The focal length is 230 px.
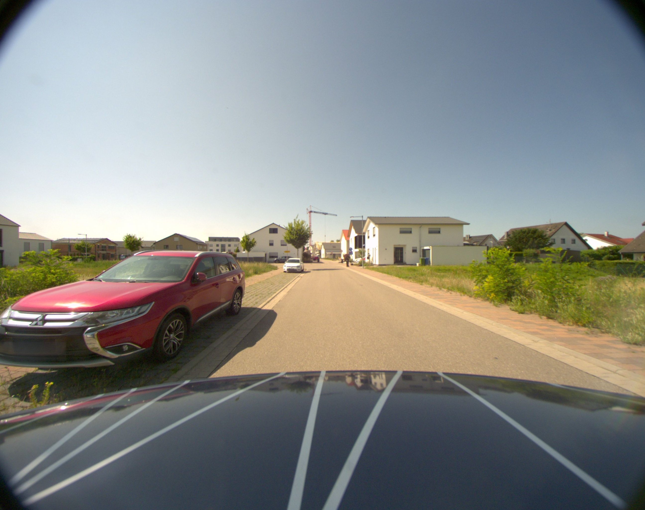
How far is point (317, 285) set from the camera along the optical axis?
44.7ft

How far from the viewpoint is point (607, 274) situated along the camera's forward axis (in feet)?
84.9

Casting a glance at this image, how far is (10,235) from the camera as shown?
30885mm

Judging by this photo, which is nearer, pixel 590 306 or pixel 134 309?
pixel 134 309

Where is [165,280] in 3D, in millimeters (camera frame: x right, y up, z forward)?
(-3550, -503, 5069)

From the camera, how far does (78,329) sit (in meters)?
2.51

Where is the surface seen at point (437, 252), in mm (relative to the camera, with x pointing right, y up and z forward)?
(14075, 635, 28093)

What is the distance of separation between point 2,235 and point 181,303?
4882 centimetres

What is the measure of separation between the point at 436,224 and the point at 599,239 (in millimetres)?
81187

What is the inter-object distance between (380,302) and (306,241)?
885 inches

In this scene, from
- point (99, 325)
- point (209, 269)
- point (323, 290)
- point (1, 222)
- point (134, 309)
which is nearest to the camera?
point (99, 325)

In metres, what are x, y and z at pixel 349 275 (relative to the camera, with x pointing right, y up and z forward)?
(2.21, -1.53, 19.70)

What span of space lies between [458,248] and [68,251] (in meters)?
103

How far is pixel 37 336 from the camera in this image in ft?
7.85

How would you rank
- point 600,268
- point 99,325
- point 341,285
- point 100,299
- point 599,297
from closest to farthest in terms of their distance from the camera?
point 99,325, point 100,299, point 599,297, point 341,285, point 600,268

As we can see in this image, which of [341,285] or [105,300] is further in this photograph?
[341,285]

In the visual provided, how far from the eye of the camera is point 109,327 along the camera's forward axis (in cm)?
266

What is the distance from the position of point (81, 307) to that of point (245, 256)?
159ft

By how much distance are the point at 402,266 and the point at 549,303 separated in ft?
79.5

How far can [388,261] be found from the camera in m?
31.0

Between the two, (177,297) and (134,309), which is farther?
(177,297)

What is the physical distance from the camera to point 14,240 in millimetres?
31282

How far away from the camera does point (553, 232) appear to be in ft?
180
